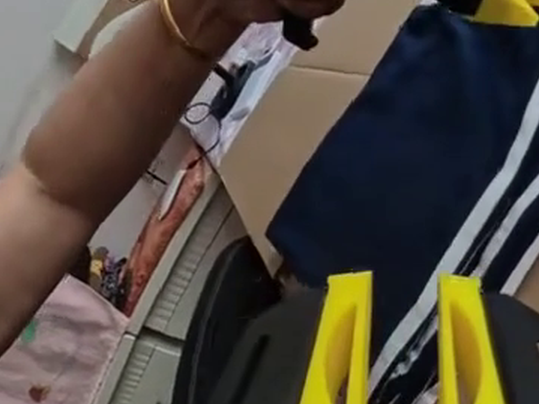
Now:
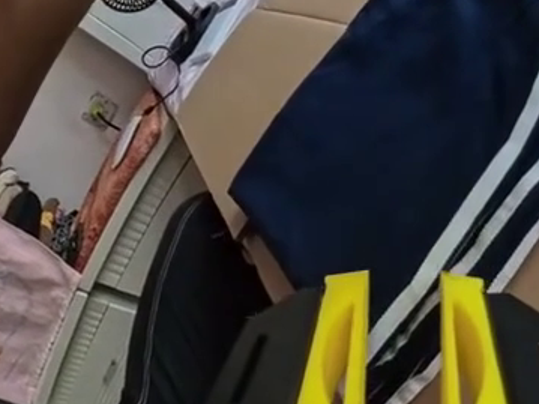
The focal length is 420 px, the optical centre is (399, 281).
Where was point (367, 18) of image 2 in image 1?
[384, 70]
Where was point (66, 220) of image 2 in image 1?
[115, 267]
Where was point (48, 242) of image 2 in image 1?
[97, 288]
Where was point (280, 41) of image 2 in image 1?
[310, 95]
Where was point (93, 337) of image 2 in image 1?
[140, 378]
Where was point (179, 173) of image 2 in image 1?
[223, 222]
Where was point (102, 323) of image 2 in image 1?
[149, 365]
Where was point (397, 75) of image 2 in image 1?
[410, 120]
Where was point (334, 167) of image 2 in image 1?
[357, 206]
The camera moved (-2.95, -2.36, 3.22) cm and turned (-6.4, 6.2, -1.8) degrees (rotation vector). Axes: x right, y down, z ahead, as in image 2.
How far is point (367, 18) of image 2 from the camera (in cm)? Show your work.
Same point in image 1: (384, 70)
Lens distortion: too large to triangulate
Depth by eye ≈ 51.0 cm
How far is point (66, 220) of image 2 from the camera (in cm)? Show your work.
Same point in image 1: (115, 267)
Lens distortion: too large to triangulate
Depth by eye ≈ 169.0 cm
